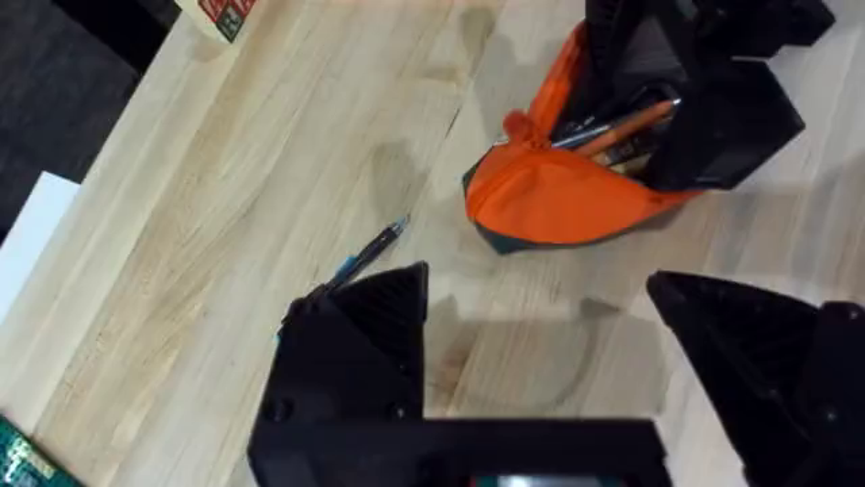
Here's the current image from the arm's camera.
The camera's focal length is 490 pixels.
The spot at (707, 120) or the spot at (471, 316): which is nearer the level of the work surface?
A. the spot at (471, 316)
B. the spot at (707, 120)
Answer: A
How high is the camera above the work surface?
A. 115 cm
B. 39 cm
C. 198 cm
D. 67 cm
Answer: B
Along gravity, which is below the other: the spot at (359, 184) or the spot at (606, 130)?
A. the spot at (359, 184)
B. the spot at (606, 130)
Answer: A
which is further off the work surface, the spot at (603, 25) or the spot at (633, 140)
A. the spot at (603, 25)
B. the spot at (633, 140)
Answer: A
